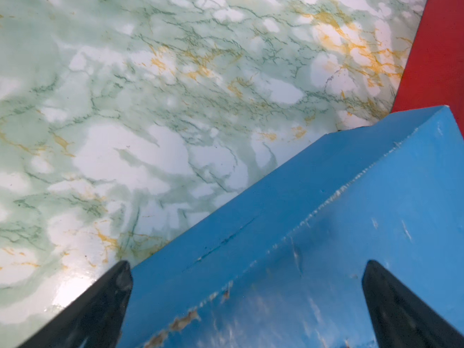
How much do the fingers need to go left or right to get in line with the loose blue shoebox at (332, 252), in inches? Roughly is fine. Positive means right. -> 2
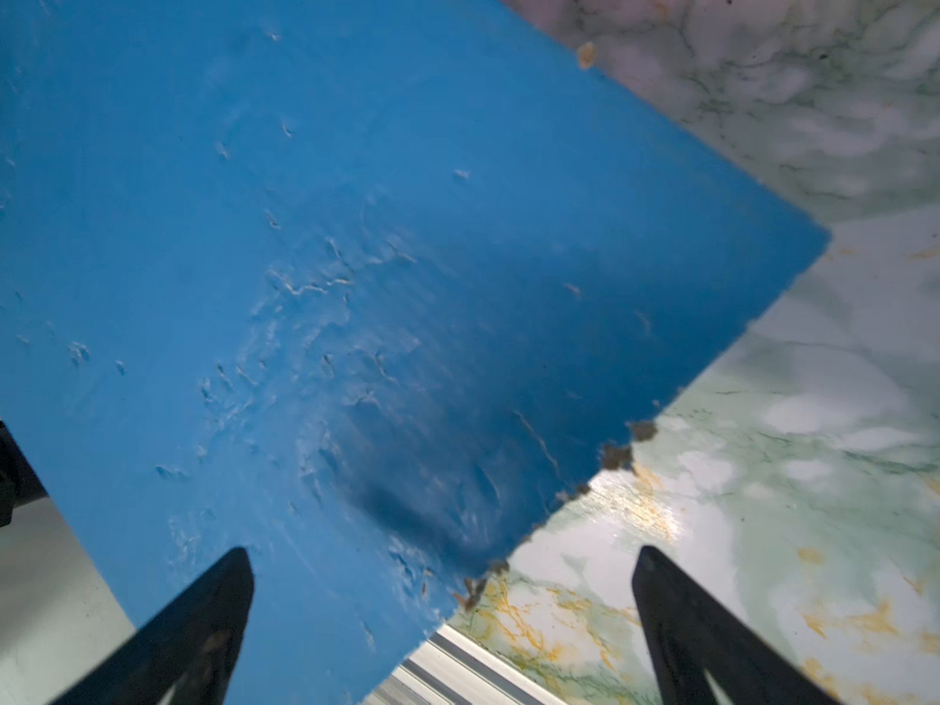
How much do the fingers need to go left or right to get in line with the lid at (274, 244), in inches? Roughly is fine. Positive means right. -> -2
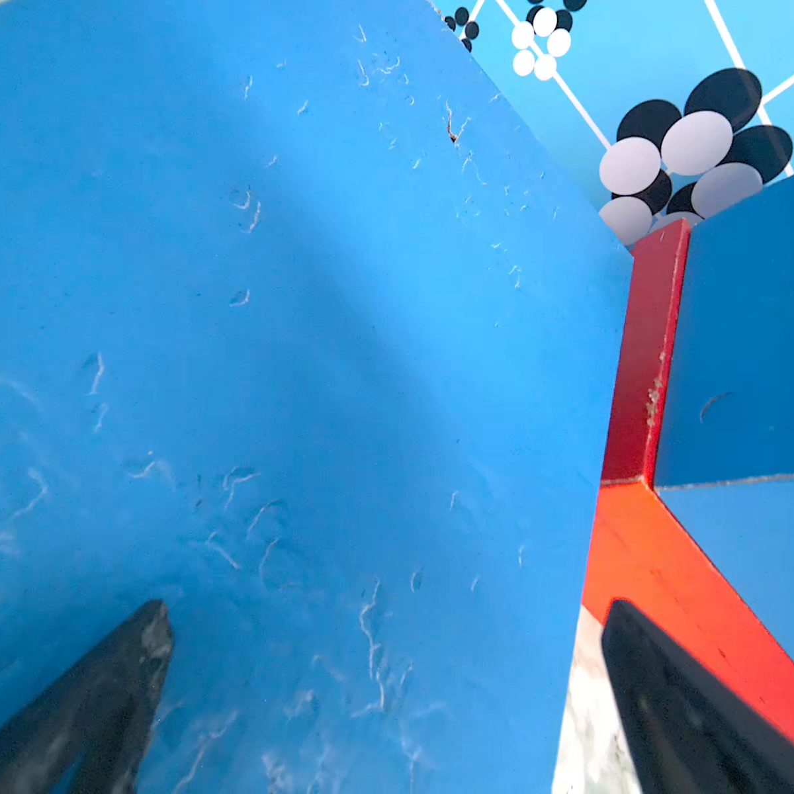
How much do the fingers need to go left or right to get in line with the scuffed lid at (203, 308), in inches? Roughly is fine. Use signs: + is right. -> -2
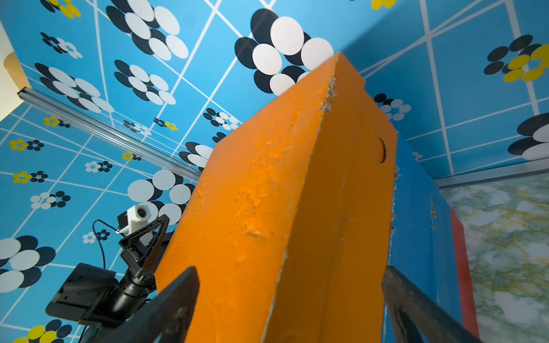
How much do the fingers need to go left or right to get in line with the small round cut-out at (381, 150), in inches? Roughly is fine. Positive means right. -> 4
